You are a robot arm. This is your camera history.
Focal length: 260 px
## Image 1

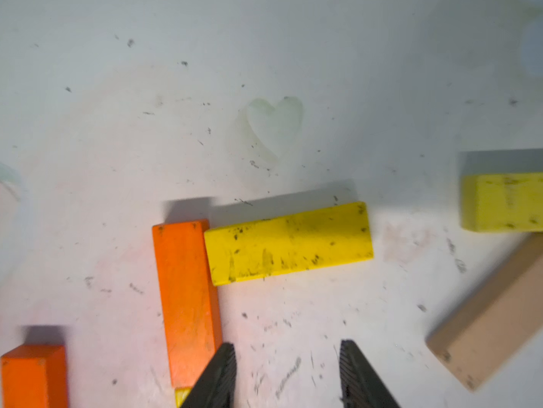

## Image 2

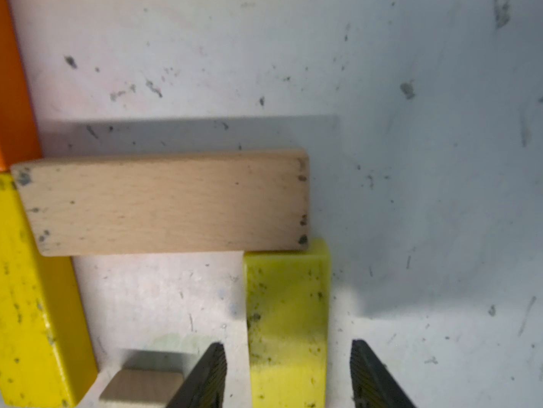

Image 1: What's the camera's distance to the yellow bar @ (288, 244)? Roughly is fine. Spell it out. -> five inches
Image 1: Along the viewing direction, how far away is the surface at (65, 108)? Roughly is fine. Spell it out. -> six inches
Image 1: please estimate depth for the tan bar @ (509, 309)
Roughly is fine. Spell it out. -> five inches
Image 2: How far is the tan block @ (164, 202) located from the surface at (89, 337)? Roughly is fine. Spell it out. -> three inches
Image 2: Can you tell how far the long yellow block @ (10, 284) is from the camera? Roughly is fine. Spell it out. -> four inches
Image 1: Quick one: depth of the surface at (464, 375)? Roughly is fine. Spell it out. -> five inches
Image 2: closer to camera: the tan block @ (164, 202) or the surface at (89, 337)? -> the tan block @ (164, 202)
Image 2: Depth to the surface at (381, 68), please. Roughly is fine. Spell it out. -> three inches
